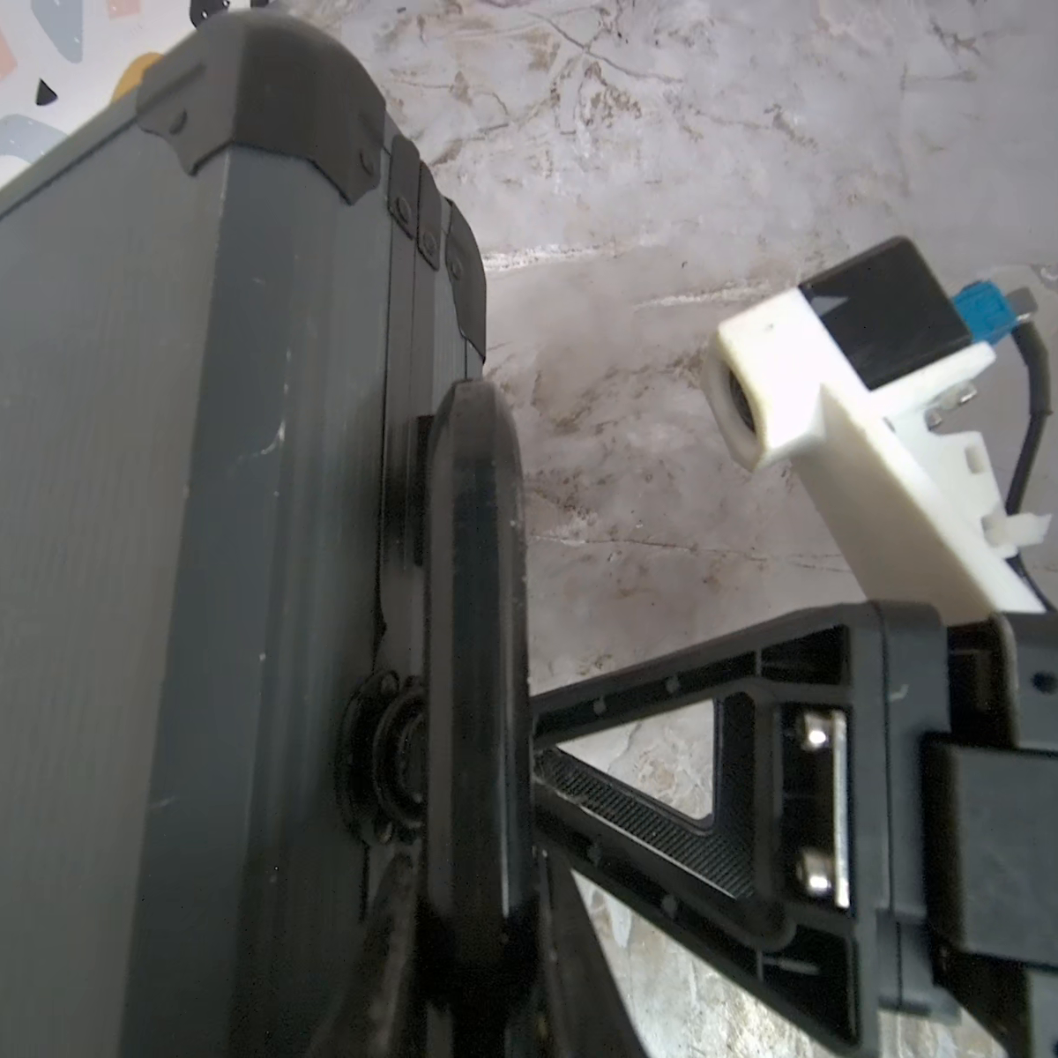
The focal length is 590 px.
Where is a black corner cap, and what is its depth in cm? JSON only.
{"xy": [257, 82], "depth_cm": 12.0}
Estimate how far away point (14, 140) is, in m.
0.35
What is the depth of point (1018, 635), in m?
0.09
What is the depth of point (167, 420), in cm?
10.6
